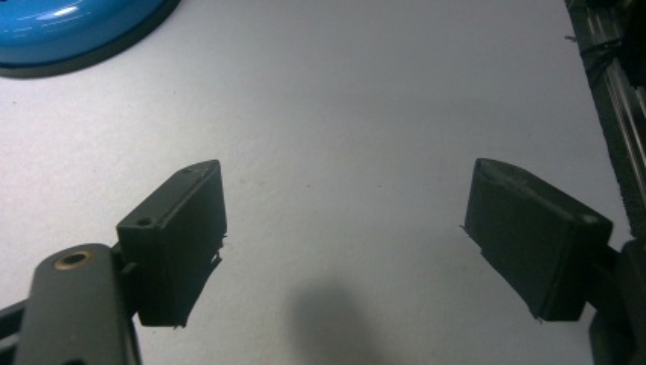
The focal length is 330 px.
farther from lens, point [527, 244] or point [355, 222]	point [355, 222]
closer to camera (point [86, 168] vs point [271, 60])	point [86, 168]
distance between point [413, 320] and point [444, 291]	1.5cm
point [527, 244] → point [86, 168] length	17.0cm
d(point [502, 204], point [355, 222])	5.6cm
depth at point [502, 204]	8.2cm
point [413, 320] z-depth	11.0cm
